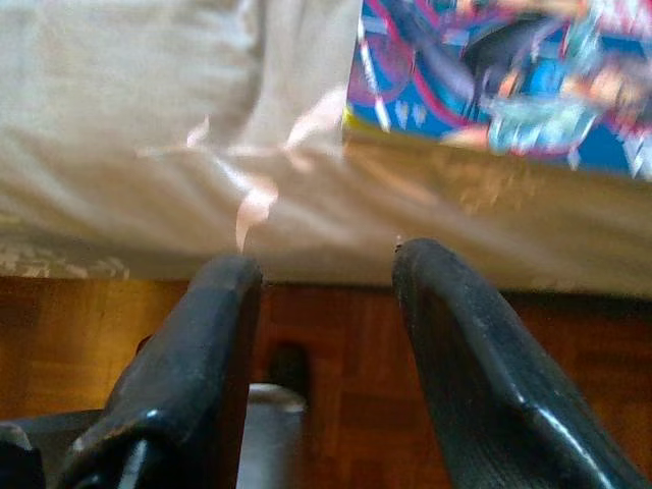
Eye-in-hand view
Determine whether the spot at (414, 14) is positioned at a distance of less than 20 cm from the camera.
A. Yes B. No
B.
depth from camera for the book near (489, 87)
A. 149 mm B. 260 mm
B.
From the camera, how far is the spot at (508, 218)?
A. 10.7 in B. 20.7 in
A.
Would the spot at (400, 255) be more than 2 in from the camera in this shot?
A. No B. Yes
B.
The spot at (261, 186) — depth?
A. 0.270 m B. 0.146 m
A.
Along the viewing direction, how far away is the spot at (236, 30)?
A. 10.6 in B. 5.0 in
A.
